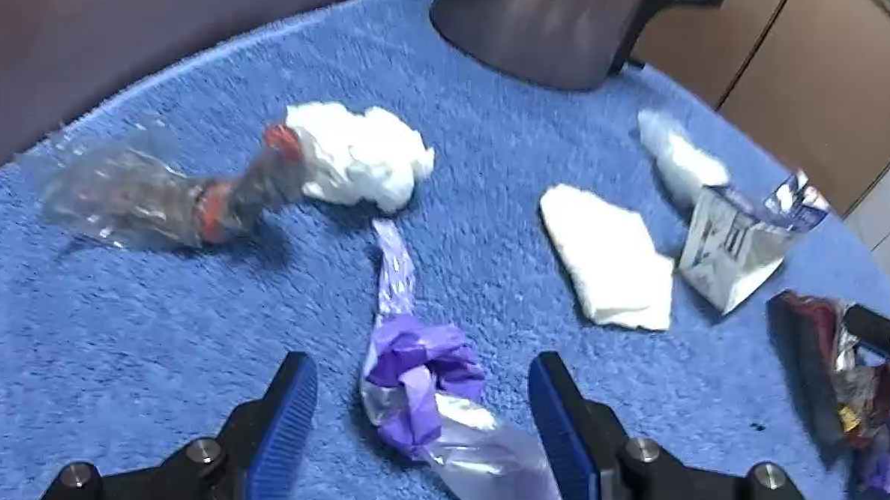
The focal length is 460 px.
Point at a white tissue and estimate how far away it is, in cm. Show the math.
Pixel: (369, 155)
Opposite edges: (347, 205), (365, 111)
Size in pixels = √((365 - 347)² + (205 - 111)²) = 96 px
Physical size ≈ 3.9 cm
Depth = focal length × physical size / size in pixels = 460 × 3.9 / 96 = 18.7 cm
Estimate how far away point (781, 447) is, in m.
0.156
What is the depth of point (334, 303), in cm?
15.9
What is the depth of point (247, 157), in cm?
19.3
